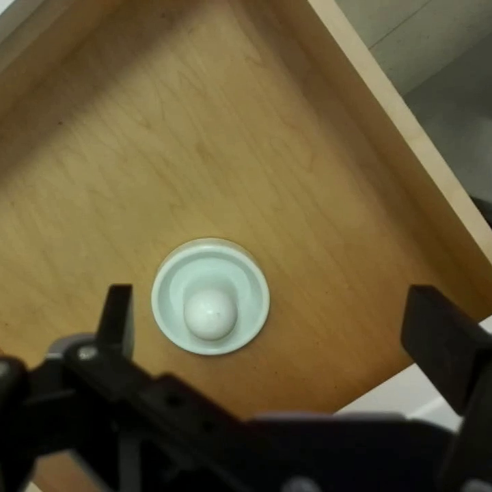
Width of the pale mint-green round dish please. (Unit: cm) A rough figure will do. Tell me briefly.
That'd be about 10 cm.
Give the depth of the pulled-out light-brown wooden drawer relative to the camera. (Unit: cm) A rough figure will do. Tell me briefly.
It's about 42 cm away.
How distant is the pale mint-green round dish at (210, 266) from the pulled-out light-brown wooden drawer at (148, 170) (cm)? A rough figure will do. Tell me briefly.
The distance is about 10 cm.
